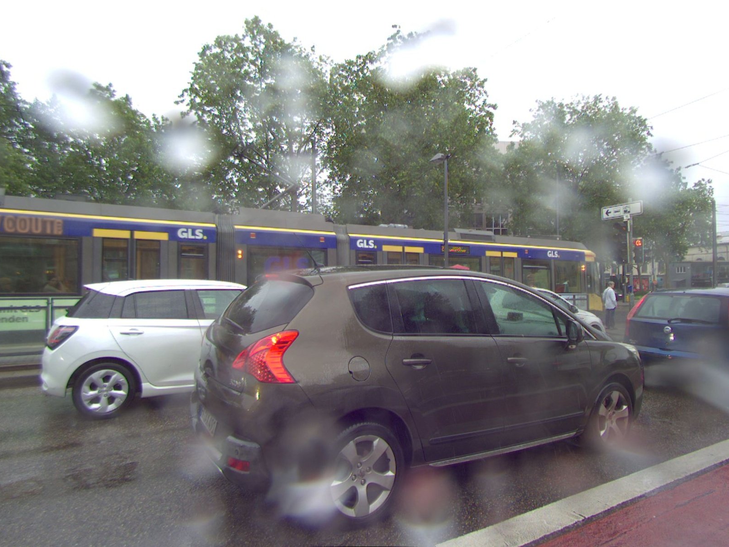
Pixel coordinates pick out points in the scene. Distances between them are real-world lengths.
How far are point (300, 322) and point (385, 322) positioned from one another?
1.76 ft

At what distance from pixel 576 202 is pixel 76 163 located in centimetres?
4928

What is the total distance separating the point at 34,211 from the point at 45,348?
6300 mm

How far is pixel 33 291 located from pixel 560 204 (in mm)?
45171

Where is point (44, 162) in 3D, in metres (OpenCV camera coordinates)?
(-28.96, -9.61, 40.73)

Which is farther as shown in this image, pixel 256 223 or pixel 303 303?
pixel 256 223

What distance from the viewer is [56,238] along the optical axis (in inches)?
379

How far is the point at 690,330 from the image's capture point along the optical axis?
19.6 feet

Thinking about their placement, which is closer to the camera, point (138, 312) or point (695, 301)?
point (138, 312)

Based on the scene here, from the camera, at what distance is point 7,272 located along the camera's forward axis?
9.14 meters

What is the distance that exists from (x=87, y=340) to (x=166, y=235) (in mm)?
6434

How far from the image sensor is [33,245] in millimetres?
9423

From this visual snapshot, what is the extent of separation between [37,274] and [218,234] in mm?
3844

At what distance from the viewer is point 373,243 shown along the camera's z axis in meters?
13.7

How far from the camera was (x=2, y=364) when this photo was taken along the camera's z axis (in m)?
6.72

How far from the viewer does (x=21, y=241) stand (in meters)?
9.35

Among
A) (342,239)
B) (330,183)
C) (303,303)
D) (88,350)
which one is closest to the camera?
(303,303)

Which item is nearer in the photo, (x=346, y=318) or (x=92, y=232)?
(x=346, y=318)

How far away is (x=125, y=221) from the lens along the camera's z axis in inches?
405

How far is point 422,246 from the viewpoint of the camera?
47.7 ft

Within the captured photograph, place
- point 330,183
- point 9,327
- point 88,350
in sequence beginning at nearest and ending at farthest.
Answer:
point 88,350 < point 9,327 < point 330,183

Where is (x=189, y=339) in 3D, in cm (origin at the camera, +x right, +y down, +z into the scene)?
(-211, 76, 542)

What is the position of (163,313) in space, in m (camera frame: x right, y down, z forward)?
(-2.40, 0.46, 5.36)
